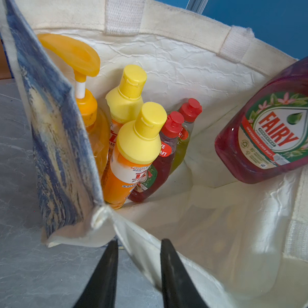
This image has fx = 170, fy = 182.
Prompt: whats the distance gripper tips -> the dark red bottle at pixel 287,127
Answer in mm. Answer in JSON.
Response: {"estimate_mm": 187}

